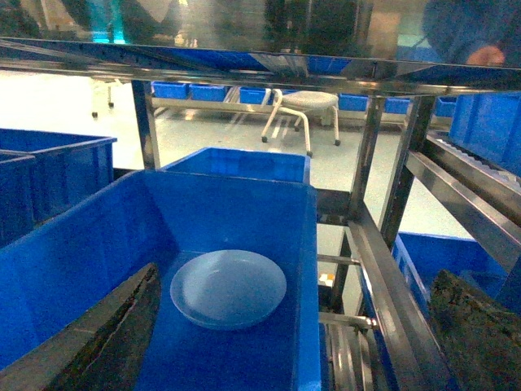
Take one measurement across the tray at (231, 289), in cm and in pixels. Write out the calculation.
Actual span: about 18.4 cm
Edges: (169, 289), (286, 289)
Span in the image = 286 - 169 = 117 px
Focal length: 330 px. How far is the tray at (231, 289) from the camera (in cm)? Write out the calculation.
Distance = focal length * actual span / span in the image = 330 * 18.4 / 117 = 51.9 cm
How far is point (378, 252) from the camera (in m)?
0.744
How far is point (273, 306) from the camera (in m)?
0.489
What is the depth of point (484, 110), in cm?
76.6
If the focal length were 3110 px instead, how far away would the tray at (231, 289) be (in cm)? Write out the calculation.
Distance = focal length * actual span / span in the image = 3110 * 18.4 / 117 = 489.1 cm
